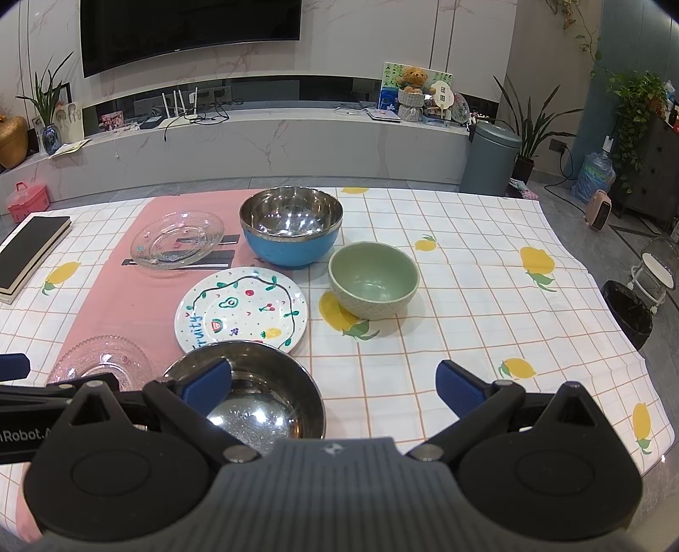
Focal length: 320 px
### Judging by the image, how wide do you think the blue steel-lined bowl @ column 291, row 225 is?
Roughly 0.114m.

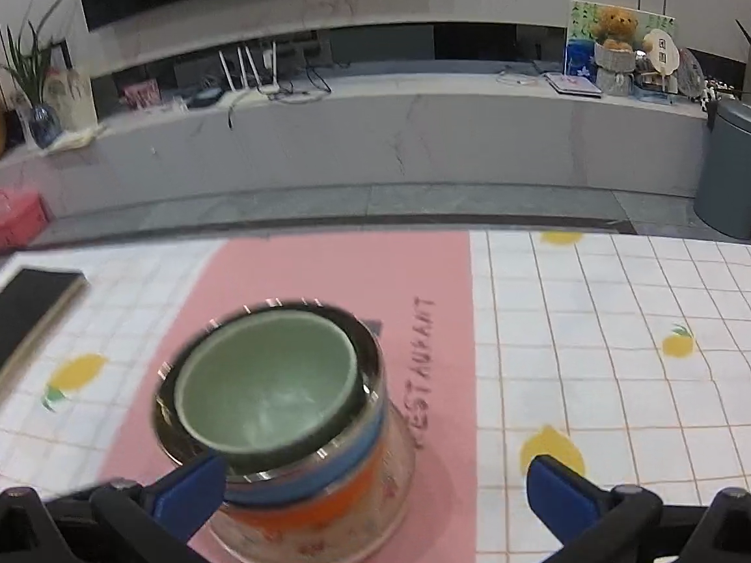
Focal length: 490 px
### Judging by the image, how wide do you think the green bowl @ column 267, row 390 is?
Roughly 0.099m.

